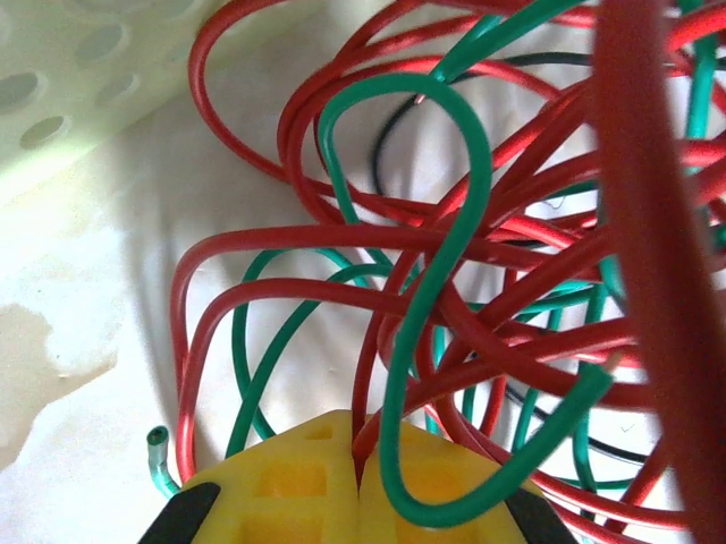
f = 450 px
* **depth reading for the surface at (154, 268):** 0.104 meters
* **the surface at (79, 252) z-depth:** 0.099 meters
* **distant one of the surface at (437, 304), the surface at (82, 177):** the surface at (82, 177)
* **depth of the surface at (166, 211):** 0.105 meters
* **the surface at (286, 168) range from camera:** 0.107 meters
